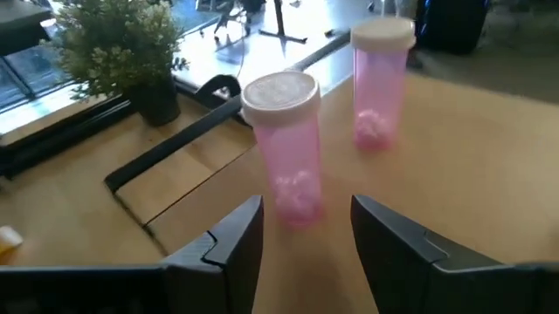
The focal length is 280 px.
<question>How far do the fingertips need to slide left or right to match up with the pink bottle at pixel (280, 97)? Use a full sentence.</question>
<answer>Measured sideways from the fingers, the position of the pink bottle at pixel (280, 97) is 0.012 m left.</answer>
